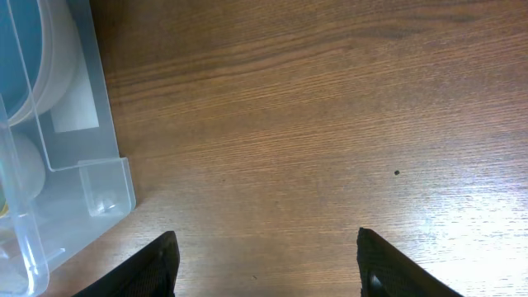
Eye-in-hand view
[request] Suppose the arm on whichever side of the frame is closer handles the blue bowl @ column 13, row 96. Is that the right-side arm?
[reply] No
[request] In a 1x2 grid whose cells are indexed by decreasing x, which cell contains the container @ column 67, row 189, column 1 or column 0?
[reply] Column 1
